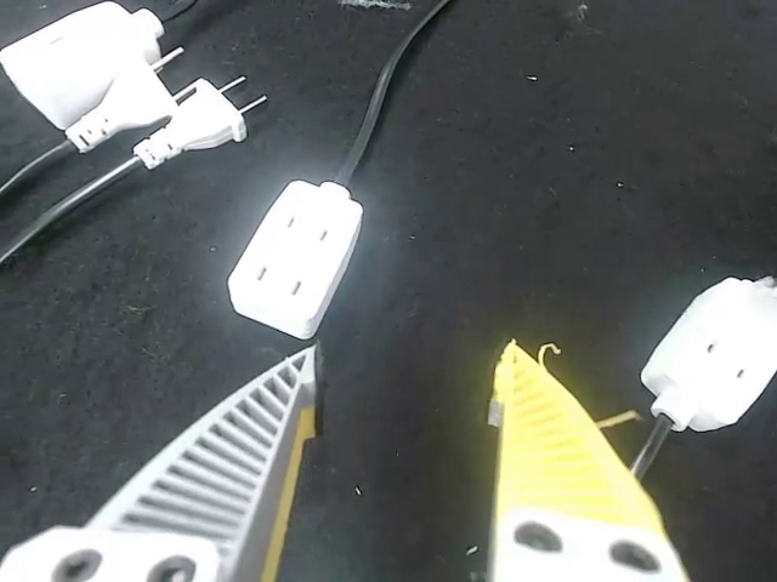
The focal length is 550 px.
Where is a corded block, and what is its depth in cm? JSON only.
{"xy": [287, 275], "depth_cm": 17.3}
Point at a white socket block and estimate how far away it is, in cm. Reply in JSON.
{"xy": [63, 67], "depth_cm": 19.3}
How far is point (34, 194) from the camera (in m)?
0.20
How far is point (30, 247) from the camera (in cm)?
19.0
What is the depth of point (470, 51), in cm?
25.5
